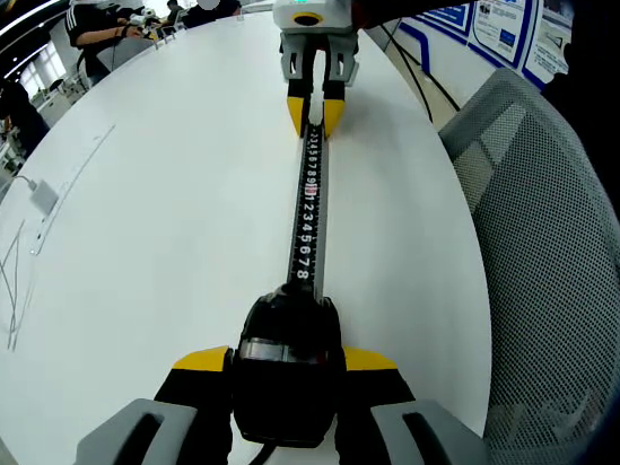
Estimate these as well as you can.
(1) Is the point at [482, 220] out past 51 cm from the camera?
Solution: No
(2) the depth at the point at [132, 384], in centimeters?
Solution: 12.9 cm
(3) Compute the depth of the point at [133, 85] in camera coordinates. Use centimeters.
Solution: 45.2 cm
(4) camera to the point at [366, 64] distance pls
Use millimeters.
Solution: 418 mm
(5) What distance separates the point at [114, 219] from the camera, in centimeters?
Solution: 21.3 cm
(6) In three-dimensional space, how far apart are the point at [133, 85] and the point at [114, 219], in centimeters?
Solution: 55.5 cm
